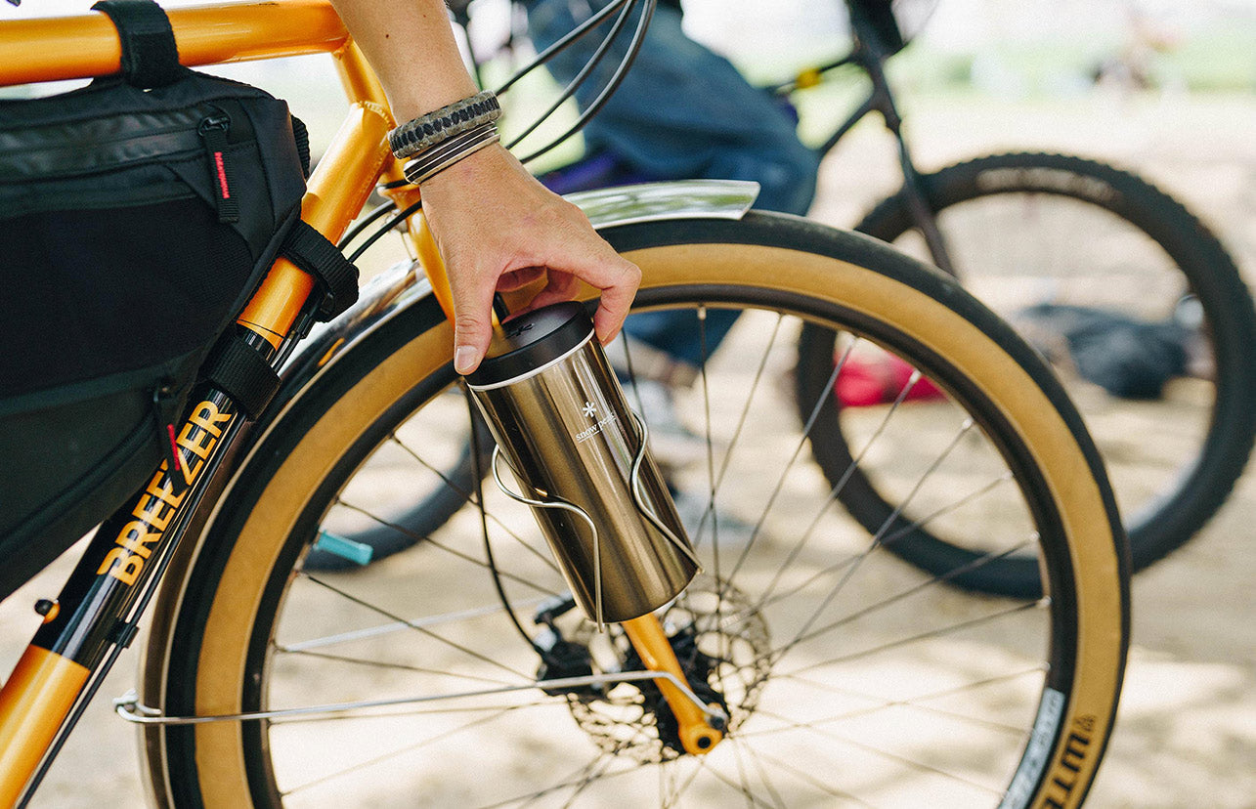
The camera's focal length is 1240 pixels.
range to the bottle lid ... 73.3 cm
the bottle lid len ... 8.3 cm
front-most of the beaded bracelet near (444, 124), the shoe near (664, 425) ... the beaded bracelet
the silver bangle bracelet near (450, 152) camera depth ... 71.6 cm
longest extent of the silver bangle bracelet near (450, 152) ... 6.0 cm
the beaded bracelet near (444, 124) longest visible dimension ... 6.6 cm
